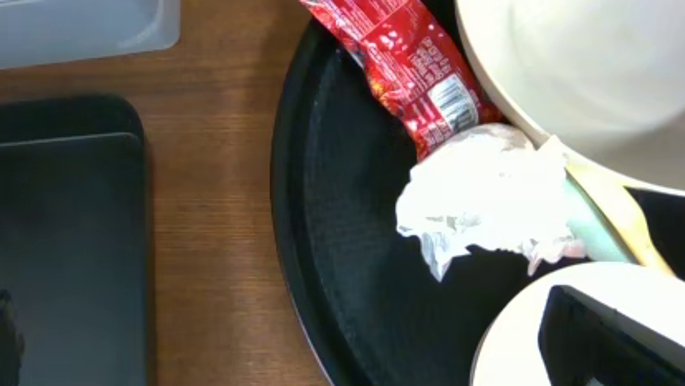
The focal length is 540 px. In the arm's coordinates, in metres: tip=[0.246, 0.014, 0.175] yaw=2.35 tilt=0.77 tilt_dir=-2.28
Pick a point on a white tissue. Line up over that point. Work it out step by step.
White tissue: at (483, 197)
Going straight down, the gripper lands at: (307, 305)
Gap right in the picture ≈ 0.082 m
Gap up in the picture ≈ 0.049 m
Picture right, in the arm's axes = (cos(yaw), sin(yaw)) = (cos(2.35), sin(2.35)) = (-0.703, 0.711)
Picture up, in the arm's axes = (-sin(yaw), cos(yaw)) = (-0.711, -0.703)
Move = gap right * picture right + gap up * picture up = 0.082 * (-0.703, 0.711) + 0.049 * (-0.711, -0.703) = (-0.092, 0.024) m
New position = tip + move = (0.246, 0.014) + (-0.092, 0.024) = (0.154, 0.038) m
Distance to move = sqrt((-0.092)^2 + 0.024^2) = 0.095 m
Already lined up (within 0.02 m)? 0.095 >= 0.02, so no
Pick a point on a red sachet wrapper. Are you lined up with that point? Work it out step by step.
Red sachet wrapper: at (361, 4)
Going straight down, the gripper lands at: (307, 305)
Gap right in the picture ≈ 0.028 m
Gap up in the picture ≈ 0.148 m
Picture right, in the arm's axes = (cos(yaw), sin(yaw)) = (cos(2.35), sin(2.35)) = (-0.703, 0.711)
Picture up, in the arm's axes = (-sin(yaw), cos(yaw)) = (-0.711, -0.703)
Move = gap right * picture right + gap up * picture up = 0.028 * (-0.703, 0.711) + 0.148 * (-0.711, -0.703) = (-0.125, -0.084) m
New position = tip + move = (0.246, 0.014) + (-0.125, -0.084) = (0.121, -0.070) m
Distance to move = sqrt((-0.125)^2 + (-0.084)^2) = 0.151 m
Lined up (within 0.02 m)? 0.151 >= 0.02, so no
